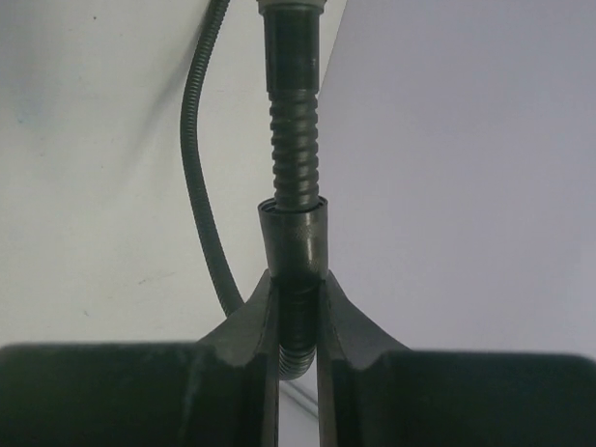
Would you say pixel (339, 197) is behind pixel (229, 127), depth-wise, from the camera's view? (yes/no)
yes

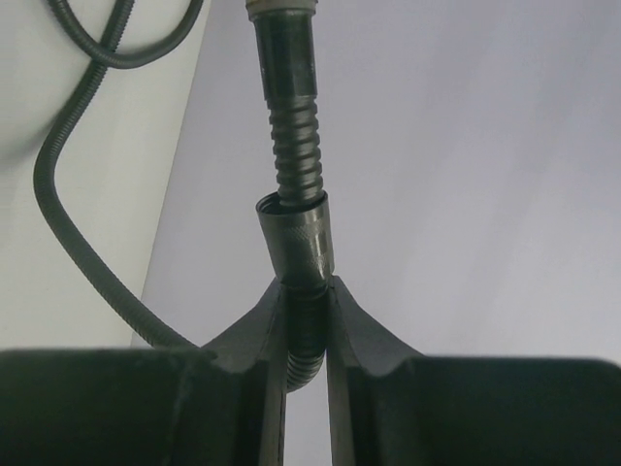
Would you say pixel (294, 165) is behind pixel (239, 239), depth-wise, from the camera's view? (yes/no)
no

